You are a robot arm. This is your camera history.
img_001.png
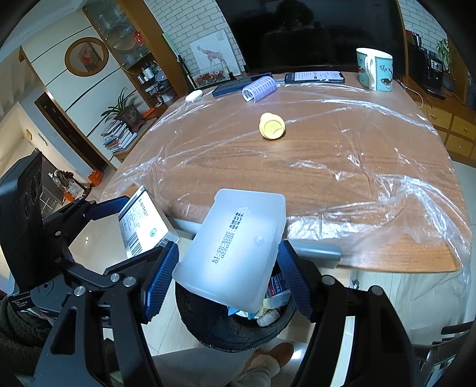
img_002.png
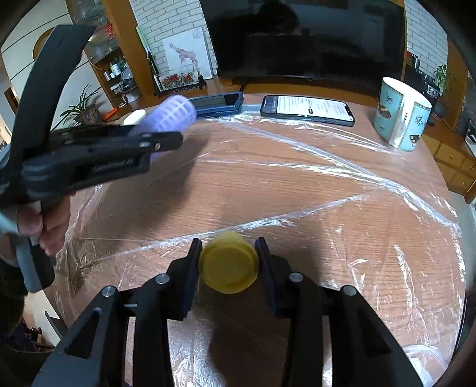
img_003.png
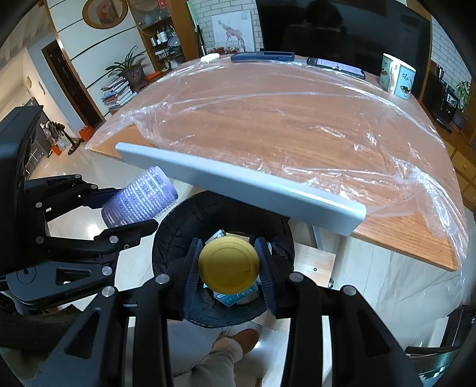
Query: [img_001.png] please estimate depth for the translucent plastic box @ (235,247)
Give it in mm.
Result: 106 mm
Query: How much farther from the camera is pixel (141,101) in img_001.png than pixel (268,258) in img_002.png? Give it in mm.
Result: 1654 mm
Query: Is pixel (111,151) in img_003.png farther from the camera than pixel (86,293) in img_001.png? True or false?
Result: true
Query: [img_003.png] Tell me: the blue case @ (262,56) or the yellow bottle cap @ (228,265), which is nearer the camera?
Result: the yellow bottle cap
